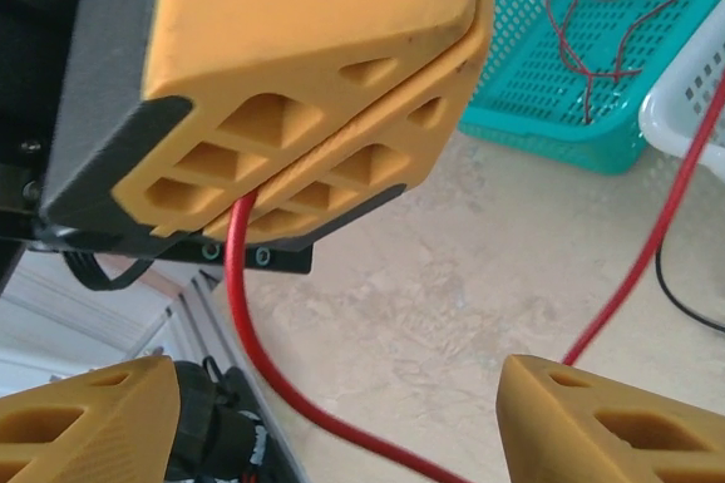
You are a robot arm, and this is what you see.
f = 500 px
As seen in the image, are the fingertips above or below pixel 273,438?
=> Above.
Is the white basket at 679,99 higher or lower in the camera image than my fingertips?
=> Higher.
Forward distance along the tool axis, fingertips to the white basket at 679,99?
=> 25.4 centimeters.
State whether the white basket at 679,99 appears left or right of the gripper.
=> Right.
